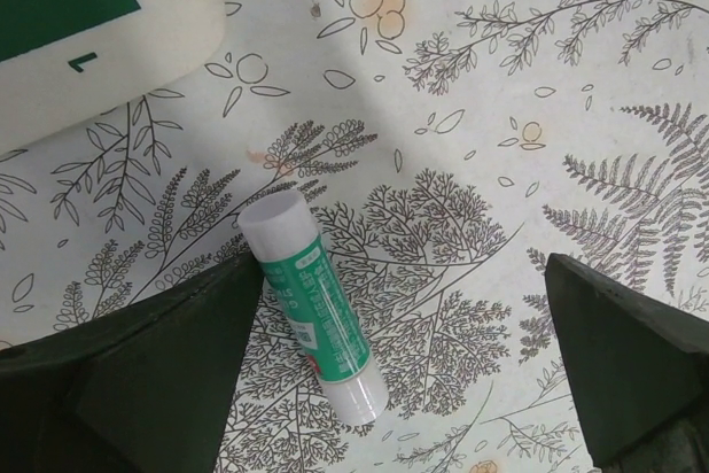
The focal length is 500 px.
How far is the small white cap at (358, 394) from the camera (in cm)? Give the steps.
Actual size ≈ 1.9 cm
Edge pixels: (332, 408), (384, 382)
Size in the image = √((384 - 332)² + (408 - 382)²) = 58 px
Distance from the camera = focal length · actual size / size in the image = 500 · 1.9 / 58 = 16.4 cm
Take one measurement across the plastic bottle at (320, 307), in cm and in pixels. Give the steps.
Actual size ≈ 1.8 cm
Edge pixels: (289, 323), (344, 295)
Size in the image = √((344 - 289)² + (323 - 295)²) = 62 px
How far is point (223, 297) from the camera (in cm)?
11.9
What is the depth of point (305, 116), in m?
0.143
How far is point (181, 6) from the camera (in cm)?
12.2
